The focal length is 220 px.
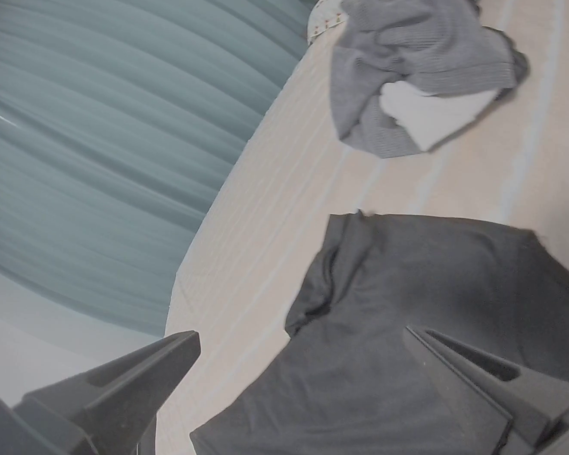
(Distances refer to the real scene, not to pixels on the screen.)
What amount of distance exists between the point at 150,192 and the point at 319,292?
4.855ft

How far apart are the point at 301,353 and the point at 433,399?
153 mm

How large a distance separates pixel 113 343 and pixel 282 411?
2.490 metres

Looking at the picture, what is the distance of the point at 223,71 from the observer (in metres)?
1.087

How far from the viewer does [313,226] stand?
12.58 inches

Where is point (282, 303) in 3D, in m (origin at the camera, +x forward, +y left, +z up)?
(0.308, 0.003, -0.108)

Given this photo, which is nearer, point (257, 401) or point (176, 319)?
point (257, 401)

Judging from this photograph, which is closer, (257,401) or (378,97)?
(378,97)

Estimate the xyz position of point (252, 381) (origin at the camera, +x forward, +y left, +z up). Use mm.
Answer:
(292, 49, -228)

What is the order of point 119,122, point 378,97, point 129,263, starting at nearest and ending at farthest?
point 378,97
point 119,122
point 129,263

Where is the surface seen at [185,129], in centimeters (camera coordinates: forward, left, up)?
(120.8, 59.9, 57.7)

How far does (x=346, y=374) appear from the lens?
180 millimetres

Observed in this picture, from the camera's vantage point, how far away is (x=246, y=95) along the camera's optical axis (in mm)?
1189

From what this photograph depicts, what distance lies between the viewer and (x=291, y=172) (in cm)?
45.8

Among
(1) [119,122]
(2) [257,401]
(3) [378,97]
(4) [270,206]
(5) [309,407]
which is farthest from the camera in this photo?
(1) [119,122]

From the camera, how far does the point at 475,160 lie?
0.151 meters

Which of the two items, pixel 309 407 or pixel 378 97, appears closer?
pixel 309 407

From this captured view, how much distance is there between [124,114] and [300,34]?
116.2cm

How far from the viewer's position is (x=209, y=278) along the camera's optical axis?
2.171 feet

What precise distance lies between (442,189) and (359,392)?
194mm

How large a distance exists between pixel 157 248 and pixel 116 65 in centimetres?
126.0

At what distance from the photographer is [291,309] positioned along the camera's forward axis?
0.265 metres

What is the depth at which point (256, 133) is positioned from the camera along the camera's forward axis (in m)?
0.960
